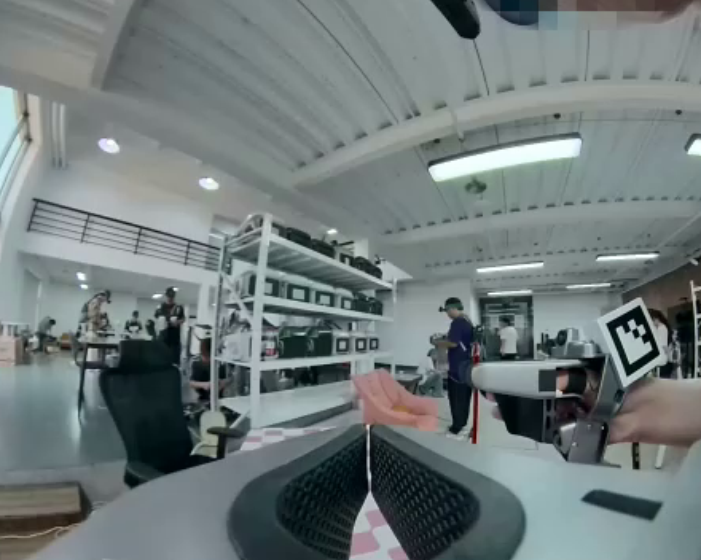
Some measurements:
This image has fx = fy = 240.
Question: I need to know which of point column 293, row 346 and point column 489, row 256 is farther from the camera.
[A] point column 489, row 256
[B] point column 293, row 346
Answer: [A] point column 489, row 256

Question: Depth reading at point column 207, row 239?
[A] 1454 centimeters
[B] 691 centimeters
Answer: [B] 691 centimeters

Question: Please tell me the depth of point column 410, row 408 as seen from the camera.
[A] 149 centimeters
[B] 211 centimeters
Answer: [B] 211 centimeters

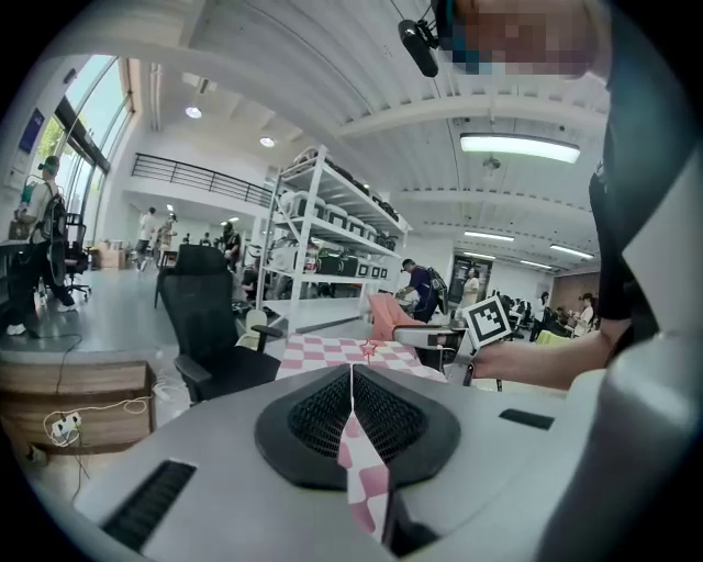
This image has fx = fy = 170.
Question: I need to know which of point column 248, row 160 and point column 211, row 268 is farther from the camera.
[A] point column 248, row 160
[B] point column 211, row 268
Answer: [A] point column 248, row 160

Question: Depth reading at point column 205, row 360?
[A] 109 centimeters
[B] 77 centimeters
[C] 54 centimeters
Answer: [B] 77 centimeters

Question: Please tell me the depth of point column 455, row 141 as seen from the camera.
[A] 145 centimeters
[B] 218 centimeters
Answer: [A] 145 centimeters

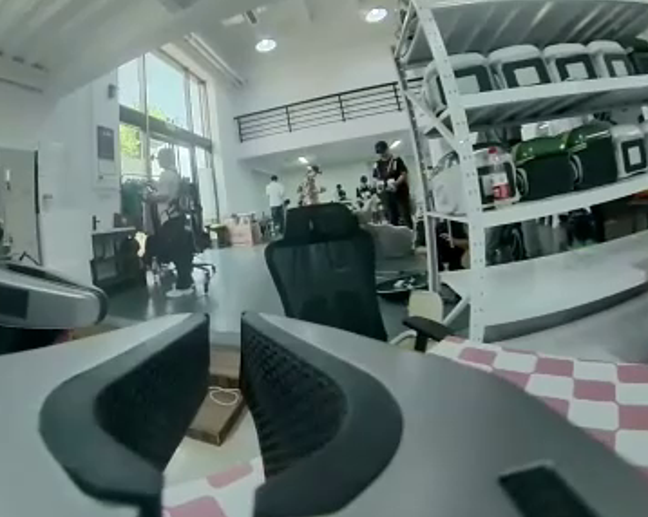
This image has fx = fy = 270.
Question: I need to know which of point column 203, row 158 and point column 228, row 353 is farther from the camera.
[A] point column 203, row 158
[B] point column 228, row 353
Answer: [A] point column 203, row 158

Question: Depth reading at point column 91, row 9?
[A] 147 centimeters
[B] 98 centimeters
[C] 43 centimeters
[D] 65 centimeters
Answer: [B] 98 centimeters

Question: Please tell me the depth of point column 87, row 150 as seen from the camera.
[A] 226 centimeters
[B] 426 centimeters
[C] 120 centimeters
Answer: [A] 226 centimeters

